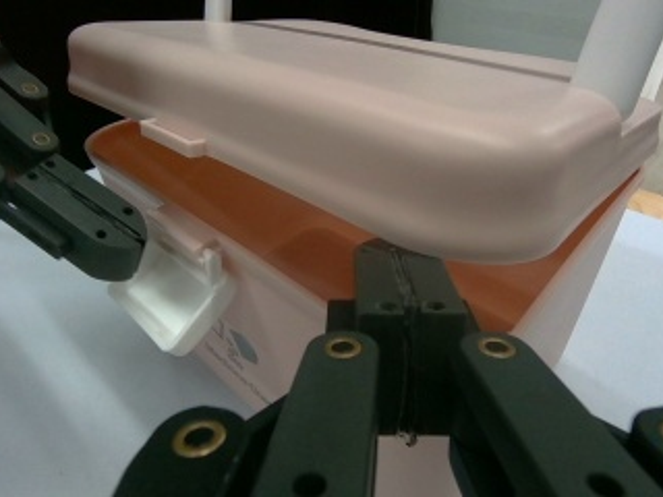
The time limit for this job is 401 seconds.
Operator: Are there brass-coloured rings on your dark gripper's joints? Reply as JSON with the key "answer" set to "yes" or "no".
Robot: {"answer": "yes"}
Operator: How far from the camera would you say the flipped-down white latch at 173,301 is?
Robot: Approx. 6.1 inches.
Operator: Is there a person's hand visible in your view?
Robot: No, there is no person's hand in view.
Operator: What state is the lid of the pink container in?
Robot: Partly open
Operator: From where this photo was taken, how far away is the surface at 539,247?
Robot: Approx. 3.0 inches.
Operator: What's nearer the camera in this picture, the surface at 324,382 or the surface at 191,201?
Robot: The surface at 324,382.
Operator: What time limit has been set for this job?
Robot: 401 seconds
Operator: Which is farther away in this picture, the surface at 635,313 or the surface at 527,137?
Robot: The surface at 635,313.
